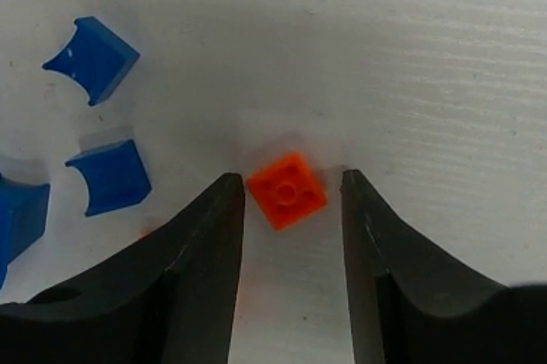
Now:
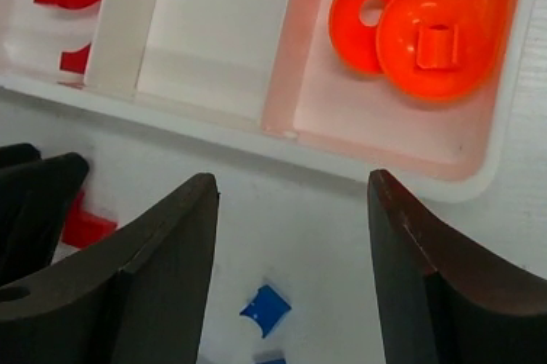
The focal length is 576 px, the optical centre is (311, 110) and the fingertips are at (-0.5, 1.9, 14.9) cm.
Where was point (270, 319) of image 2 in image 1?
[102, 74]
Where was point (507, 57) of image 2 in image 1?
out of view
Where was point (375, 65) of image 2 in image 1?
out of view
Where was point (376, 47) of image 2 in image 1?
out of view
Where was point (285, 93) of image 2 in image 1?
out of view
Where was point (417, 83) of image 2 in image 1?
out of view
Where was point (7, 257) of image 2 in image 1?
out of view
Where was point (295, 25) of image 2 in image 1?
out of view
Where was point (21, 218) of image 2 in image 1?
out of view
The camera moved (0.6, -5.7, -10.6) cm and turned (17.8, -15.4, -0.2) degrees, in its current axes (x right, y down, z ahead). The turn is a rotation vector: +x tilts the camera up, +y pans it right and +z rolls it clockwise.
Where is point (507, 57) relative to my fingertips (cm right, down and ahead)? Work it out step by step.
Same point in image 1: out of view, so can't triangulate
Depth by eye ≈ 17.7 cm
Right of the camera = (x - centre x) * depth / focal length = (507 - 311) * 17.7 / 576 = 6.0 cm
Down from the camera = (y - centre y) * depth / focal length = (57 - 110) * 17.7 / 576 = -1.6 cm
Offset = (right, down, depth) - fingertips = (6.0, -1.6, 17.7) - (-0.5, 1.9, 14.9) = (6.5, -3.5, 2.8) cm
Between the fingers? no
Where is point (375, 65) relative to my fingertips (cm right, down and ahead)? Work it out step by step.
Same point in image 1: out of view, so can't triangulate
Depth by eye ≈ 23.7 cm
Right of the camera = (x - centre x) * depth / focal length = (375 - 311) * 23.7 / 576 = 2.6 cm
Down from the camera = (y - centre y) * depth / focal length = (65 - 110) * 23.7 / 576 = -1.9 cm
Offset = (right, down, depth) - fingertips = (2.6, -1.9, 23.7) - (-0.5, 1.9, 14.9) = (3.1, -3.8, 8.8) cm
Between the fingers? no
